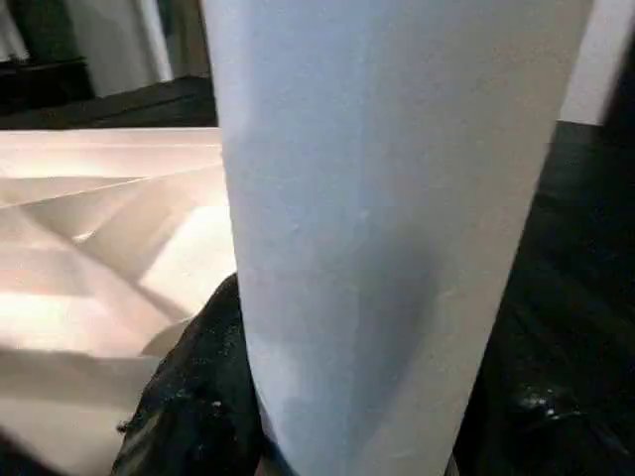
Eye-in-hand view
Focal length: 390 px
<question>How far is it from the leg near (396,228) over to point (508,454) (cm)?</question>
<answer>5 centimeters</answer>
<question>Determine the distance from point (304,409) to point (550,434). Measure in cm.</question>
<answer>4 centimeters</answer>
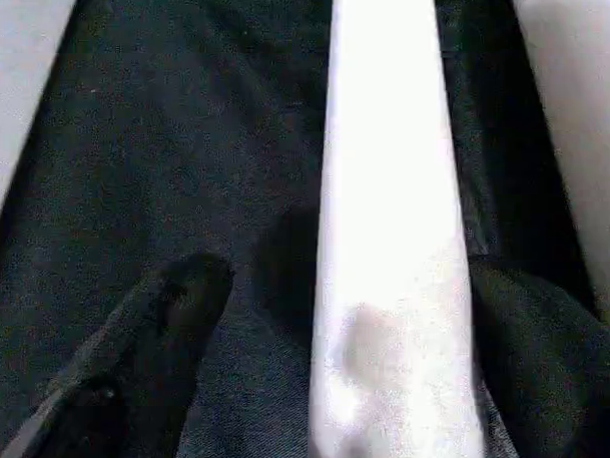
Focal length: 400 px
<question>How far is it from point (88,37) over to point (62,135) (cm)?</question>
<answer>6 centimeters</answer>
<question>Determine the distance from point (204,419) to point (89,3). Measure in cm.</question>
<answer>20 centimeters</answer>
